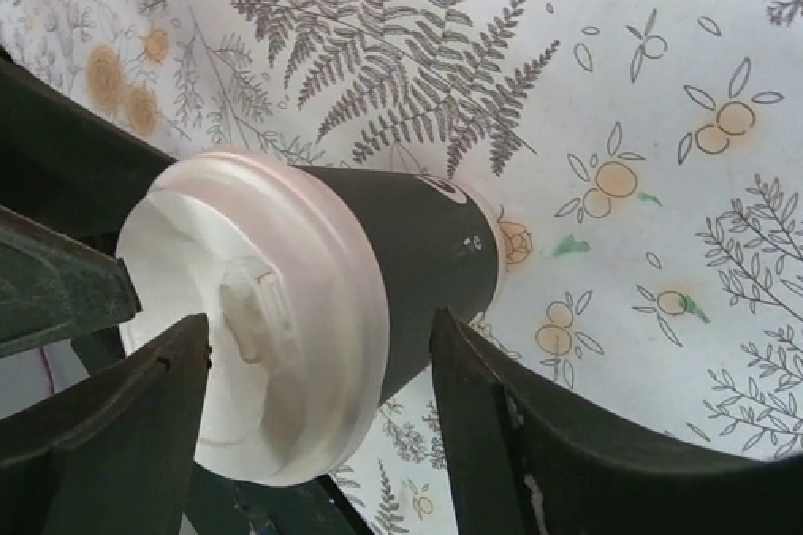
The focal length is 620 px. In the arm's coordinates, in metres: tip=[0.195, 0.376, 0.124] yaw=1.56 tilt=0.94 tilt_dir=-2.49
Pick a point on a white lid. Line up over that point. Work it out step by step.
White lid: pixel (238, 238)
Spot straight below the gripper: (319, 329)
Offset right in the picture ~ -0.012 m
Offset up in the picture ~ 0.023 m
Picture right, in the arm's axes = (cos(yaw), sin(yaw)) = (cos(1.56), sin(1.56)) = (0.011, 1.000)
Picture up, in the arm's axes = (-sin(yaw), cos(yaw)) = (-1.000, 0.011)
Move = offset right * picture right + offset up * picture up = -0.012 * (0.011, 1.000) + 0.023 * (-1.000, 0.011) = (-0.023, -0.012) m
Target = tip + move = (0.195, 0.376) + (-0.023, -0.012) = (0.172, 0.364) m
Distance to move = sqrt((-0.023)**2 + (-0.012)**2) = 0.026 m
Already lined up (within 0.02 m)? 0.026 >= 0.02, so no
